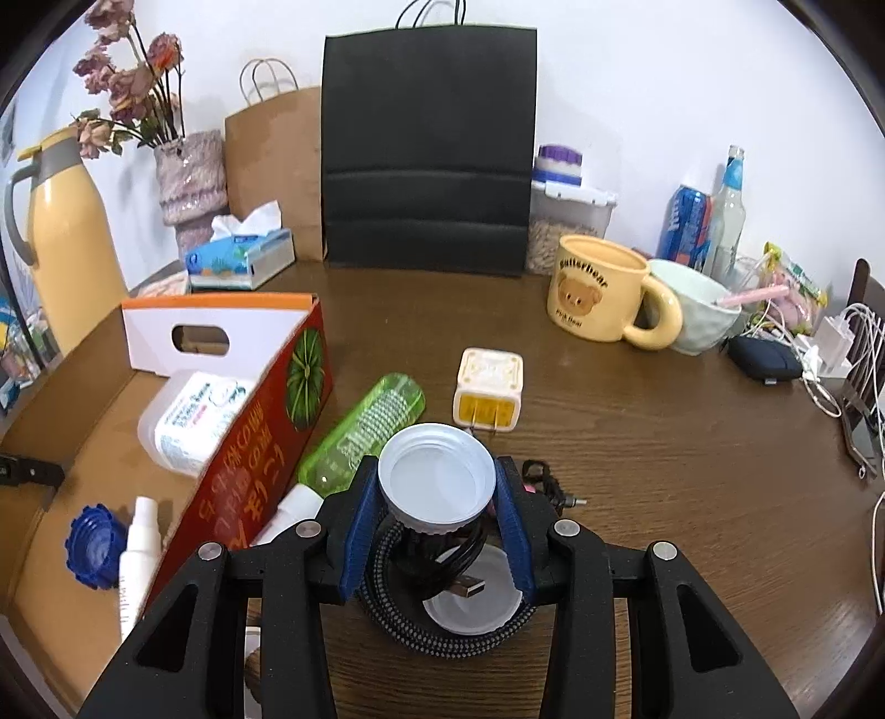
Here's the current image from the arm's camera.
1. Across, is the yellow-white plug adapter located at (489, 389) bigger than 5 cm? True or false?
false
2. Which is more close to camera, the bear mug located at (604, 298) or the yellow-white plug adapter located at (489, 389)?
the yellow-white plug adapter
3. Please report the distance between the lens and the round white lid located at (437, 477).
10.8 cm
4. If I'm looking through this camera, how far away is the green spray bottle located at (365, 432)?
17.1 cm
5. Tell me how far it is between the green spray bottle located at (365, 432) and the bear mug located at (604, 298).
23.0 cm
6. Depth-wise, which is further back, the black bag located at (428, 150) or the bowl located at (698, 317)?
the black bag
